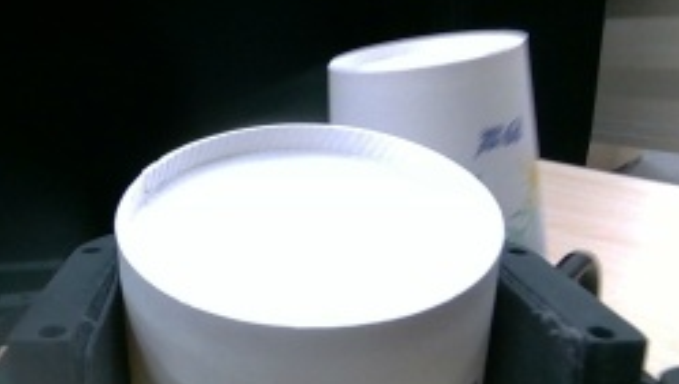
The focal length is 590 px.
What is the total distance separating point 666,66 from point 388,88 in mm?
1665

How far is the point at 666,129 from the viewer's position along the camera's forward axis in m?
1.654

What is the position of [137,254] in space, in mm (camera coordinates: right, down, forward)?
(-26, 8, 73)

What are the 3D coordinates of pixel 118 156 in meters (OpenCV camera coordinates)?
(-0.463, -0.076, 1.200)

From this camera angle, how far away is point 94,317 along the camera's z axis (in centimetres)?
7.1

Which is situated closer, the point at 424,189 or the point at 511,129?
the point at 424,189

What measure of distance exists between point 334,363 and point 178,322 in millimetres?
19

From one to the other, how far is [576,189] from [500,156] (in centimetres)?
40.1

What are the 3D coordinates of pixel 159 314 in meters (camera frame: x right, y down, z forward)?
(-0.022, 0.015, 0.068)

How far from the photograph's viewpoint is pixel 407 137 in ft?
0.537

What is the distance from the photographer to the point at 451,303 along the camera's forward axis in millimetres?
71

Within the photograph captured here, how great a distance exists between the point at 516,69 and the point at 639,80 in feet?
5.518

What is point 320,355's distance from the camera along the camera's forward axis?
65 millimetres

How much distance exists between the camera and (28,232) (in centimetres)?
111.5

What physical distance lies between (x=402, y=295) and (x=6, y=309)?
0.207 meters

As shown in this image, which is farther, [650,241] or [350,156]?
[650,241]

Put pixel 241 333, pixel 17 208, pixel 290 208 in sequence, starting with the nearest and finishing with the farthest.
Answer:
1. pixel 241 333
2. pixel 290 208
3. pixel 17 208

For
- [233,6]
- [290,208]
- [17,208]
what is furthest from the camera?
[233,6]

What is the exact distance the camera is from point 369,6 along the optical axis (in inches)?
58.49

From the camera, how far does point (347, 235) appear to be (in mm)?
82

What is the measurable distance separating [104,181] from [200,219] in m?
1.204

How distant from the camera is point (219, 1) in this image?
1263 mm

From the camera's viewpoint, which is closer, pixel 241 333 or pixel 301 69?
pixel 241 333
